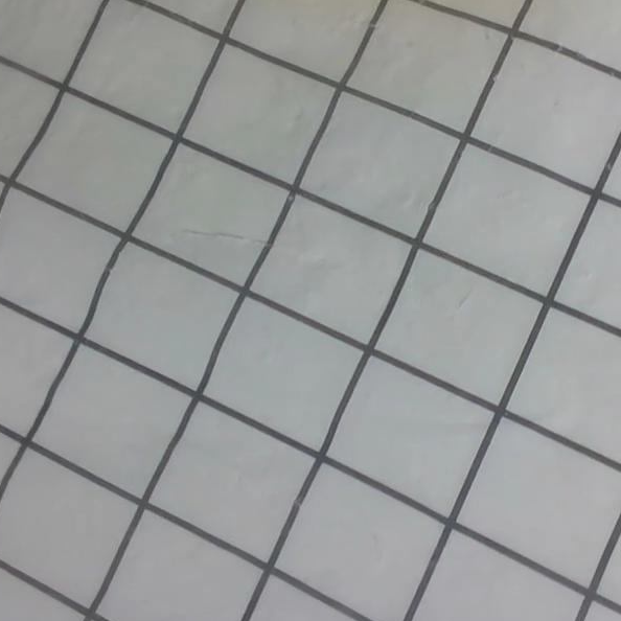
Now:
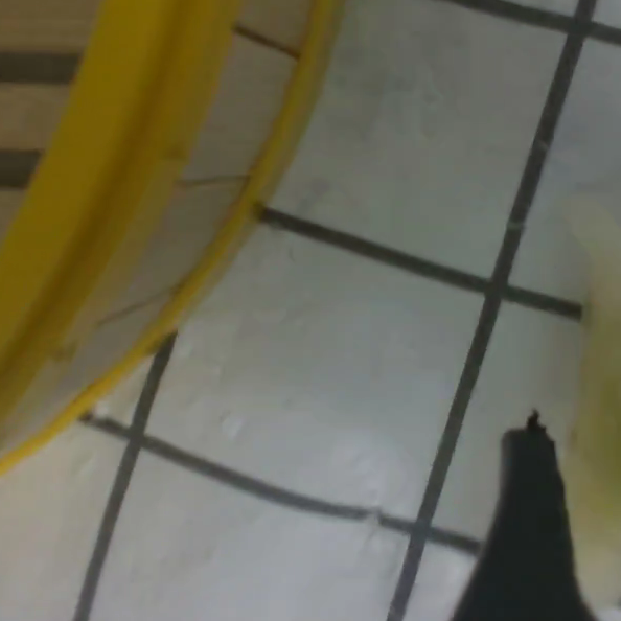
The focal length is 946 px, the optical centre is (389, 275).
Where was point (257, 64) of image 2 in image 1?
out of view
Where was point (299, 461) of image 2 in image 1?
out of view
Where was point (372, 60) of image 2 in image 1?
out of view
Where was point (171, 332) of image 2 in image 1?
out of view
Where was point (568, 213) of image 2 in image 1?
out of view
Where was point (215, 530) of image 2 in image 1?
out of view
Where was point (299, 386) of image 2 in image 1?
out of view
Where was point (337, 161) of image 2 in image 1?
out of view
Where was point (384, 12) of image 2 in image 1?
out of view
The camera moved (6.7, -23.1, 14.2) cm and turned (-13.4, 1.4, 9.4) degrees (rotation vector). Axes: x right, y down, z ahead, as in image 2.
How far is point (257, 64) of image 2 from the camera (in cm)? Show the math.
Same point in image 1: out of view, so can't triangulate
Estimated depth ≈ 11.8 cm
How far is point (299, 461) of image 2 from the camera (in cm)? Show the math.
Same point in image 1: out of view, so can't triangulate
Estimated depth ≈ 15.4 cm
